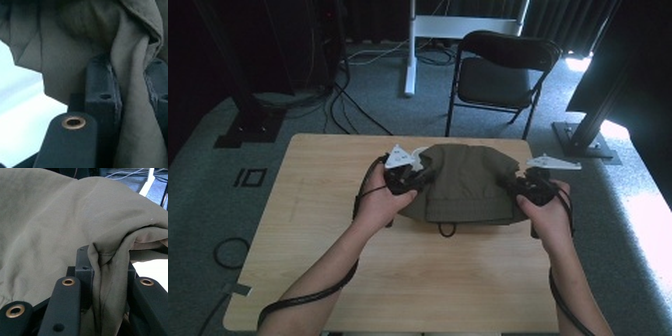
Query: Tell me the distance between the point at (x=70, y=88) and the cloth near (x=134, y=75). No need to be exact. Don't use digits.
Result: Thirty-three millimetres
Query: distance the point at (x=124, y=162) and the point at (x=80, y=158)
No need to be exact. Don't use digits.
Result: Seventeen millimetres
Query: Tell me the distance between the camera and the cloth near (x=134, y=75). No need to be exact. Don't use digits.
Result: Eighty-five millimetres
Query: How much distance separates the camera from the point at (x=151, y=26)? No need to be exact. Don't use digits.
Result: Ninety-five millimetres
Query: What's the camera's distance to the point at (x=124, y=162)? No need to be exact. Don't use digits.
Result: Seventy-three millimetres
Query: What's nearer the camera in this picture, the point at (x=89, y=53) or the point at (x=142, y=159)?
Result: The point at (x=142, y=159)
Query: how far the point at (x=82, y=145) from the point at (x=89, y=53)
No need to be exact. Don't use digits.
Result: Fifty-three millimetres
